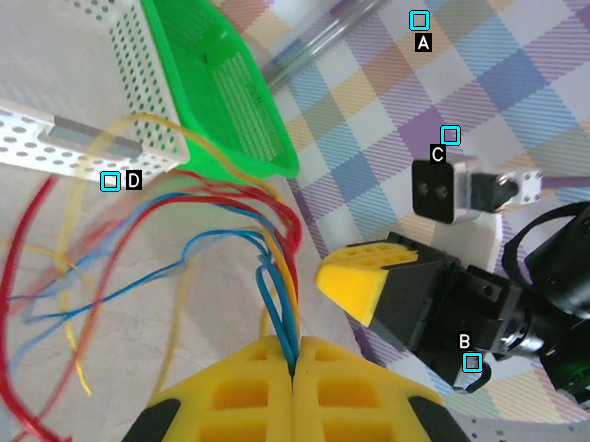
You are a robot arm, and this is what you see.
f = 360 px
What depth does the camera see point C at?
729 mm.
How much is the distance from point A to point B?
786 mm.
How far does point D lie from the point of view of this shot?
394 mm.
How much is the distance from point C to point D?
634 mm.
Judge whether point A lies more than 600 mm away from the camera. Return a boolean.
True
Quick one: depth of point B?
204 mm.
